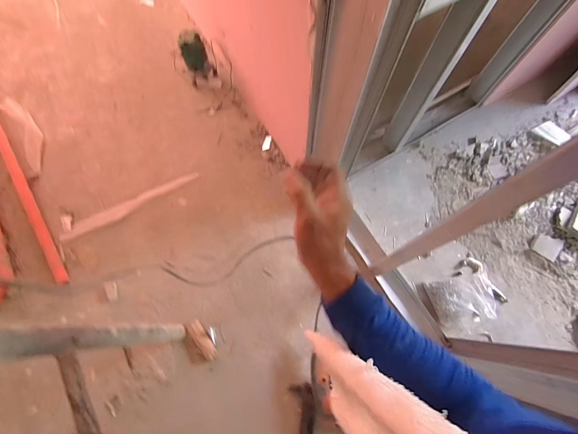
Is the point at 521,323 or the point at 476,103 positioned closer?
the point at 521,323

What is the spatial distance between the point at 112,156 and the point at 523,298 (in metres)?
1.469

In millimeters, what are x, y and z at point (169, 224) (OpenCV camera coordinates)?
(-402, 25, 956)

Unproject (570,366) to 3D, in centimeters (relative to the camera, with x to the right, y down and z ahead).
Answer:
(47.7, 25.3, 48.2)

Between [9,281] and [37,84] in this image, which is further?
[37,84]

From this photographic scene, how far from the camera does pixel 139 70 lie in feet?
3.735

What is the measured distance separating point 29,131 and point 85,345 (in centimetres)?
102.8

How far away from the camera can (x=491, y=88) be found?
1008 millimetres

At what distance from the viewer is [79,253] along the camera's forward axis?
919mm

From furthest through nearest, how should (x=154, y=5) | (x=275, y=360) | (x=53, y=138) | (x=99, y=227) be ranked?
(x=154, y=5), (x=53, y=138), (x=99, y=227), (x=275, y=360)

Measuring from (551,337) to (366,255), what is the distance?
0.587 metres

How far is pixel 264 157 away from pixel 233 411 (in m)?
0.806

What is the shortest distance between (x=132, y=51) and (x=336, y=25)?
1.065m

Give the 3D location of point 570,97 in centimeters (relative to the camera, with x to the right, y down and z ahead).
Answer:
(107.5, -45.6, 108.8)

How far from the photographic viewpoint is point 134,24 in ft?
4.004

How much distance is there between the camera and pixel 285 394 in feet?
2.631

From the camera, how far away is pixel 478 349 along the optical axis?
713 millimetres

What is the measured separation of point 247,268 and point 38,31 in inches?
53.74

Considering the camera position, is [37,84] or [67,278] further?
[37,84]

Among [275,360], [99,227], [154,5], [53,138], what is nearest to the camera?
[275,360]

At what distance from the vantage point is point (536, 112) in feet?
3.588

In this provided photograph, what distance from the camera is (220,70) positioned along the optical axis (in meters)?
1.163

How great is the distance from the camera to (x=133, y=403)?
31.35 inches
